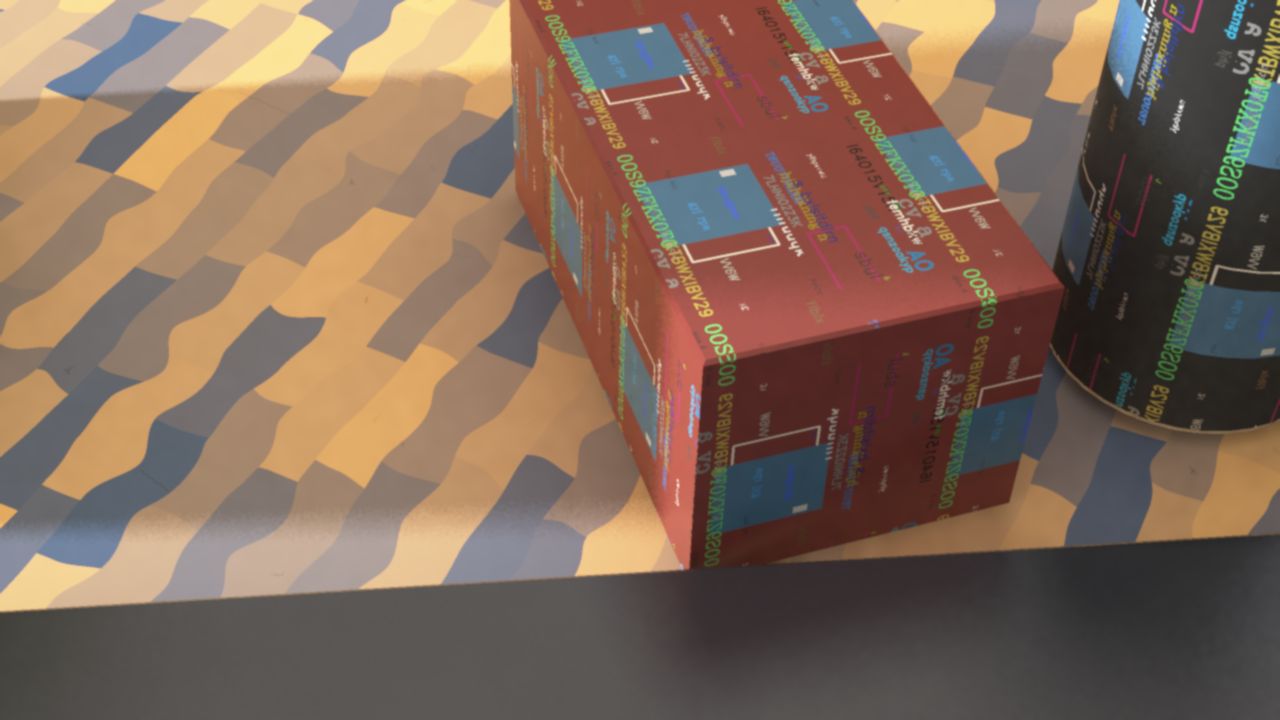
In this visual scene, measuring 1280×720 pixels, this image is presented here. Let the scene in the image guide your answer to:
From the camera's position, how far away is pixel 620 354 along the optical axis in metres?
0.391

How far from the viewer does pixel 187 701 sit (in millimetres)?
337

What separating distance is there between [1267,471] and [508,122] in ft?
0.710

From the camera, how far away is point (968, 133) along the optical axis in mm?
489

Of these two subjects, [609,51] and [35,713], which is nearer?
[35,713]

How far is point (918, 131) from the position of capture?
0.381 meters

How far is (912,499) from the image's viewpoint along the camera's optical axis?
38.0 centimetres

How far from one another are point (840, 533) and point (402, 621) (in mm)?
95

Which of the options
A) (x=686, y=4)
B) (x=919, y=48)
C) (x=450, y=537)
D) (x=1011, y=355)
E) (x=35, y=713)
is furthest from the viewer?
(x=919, y=48)

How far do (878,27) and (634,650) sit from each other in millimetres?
245

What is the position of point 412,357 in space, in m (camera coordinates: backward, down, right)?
(-0.422, -0.001, -0.054)

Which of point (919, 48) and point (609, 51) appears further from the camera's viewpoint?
point (919, 48)

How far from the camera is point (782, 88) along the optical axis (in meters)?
0.391

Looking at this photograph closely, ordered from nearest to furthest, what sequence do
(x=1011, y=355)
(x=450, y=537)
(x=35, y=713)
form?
(x=35, y=713)
(x=1011, y=355)
(x=450, y=537)

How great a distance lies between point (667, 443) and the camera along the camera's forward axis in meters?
0.367

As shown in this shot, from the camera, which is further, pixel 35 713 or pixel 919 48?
pixel 919 48

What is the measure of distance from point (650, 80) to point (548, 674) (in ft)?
0.435

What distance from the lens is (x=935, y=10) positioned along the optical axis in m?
0.531

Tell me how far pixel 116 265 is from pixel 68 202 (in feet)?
0.097

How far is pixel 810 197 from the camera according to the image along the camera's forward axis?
36.4 centimetres

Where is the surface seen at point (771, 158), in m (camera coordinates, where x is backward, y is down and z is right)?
(-0.373, -0.042, 0.027)

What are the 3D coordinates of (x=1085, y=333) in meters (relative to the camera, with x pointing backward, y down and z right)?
(-0.406, -0.006, 0.101)

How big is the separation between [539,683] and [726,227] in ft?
0.318
